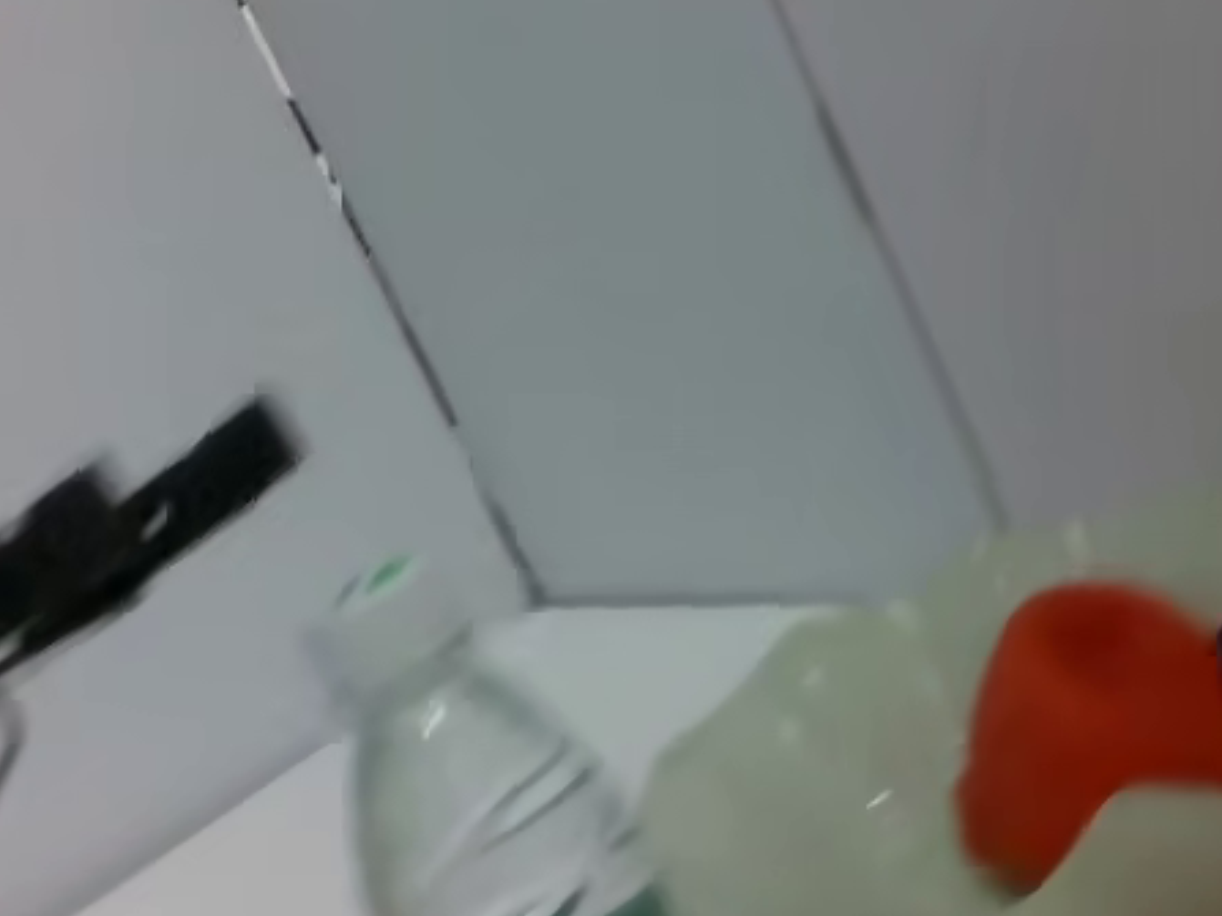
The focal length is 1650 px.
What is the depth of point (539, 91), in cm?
74.8
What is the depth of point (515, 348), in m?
0.876
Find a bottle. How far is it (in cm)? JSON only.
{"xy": [515, 895], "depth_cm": 33.6}
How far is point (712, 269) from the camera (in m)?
0.709
